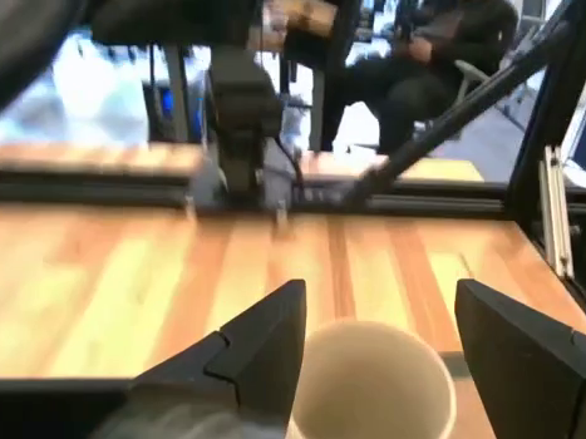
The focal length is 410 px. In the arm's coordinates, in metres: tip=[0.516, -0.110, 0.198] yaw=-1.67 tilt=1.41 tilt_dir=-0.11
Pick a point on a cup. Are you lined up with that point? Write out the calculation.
Cup: at (369, 375)
Spot straight below the gripper: below the picture
Error right in the picture ≈ 0.010 m
Error up in the picture ≈ 0.080 m
Picture right, in the arm's axes = (cos(yaw), sin(yaw)) = (cos(-1.67), sin(-1.67)) = (-0.099, -0.995)
Picture up, in the arm's axes = (-sin(yaw), cos(yaw)) = (0.995, -0.099)
Move = error right · picture right + error up · picture up = 0.010 · (-0.099, -0.995) + 0.080 · (0.995, -0.099) = (0.079, -0.018) m
Target = tip + move = (0.516, -0.110) + (0.079, -0.018) = (0.595, -0.128) m
Distance to move = √(0.079² + (-0.018)²) = 0.081 m
Lined up (within 0.02 m)? 0.081 ≥ 0.02, so no
